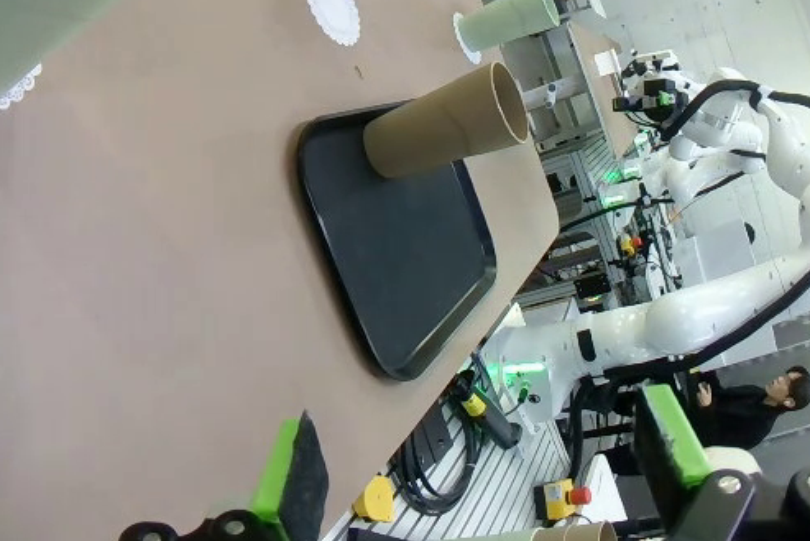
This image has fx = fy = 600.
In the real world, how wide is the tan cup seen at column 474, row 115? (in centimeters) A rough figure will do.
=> I'd say 7 centimeters.
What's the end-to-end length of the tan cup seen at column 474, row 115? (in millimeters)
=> I'd say 169 millimeters.
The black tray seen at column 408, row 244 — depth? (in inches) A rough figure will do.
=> The black tray seen at column 408, row 244 sits about 25 inches away.
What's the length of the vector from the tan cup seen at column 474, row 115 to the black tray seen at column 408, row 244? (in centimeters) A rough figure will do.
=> 17 centimeters or so.
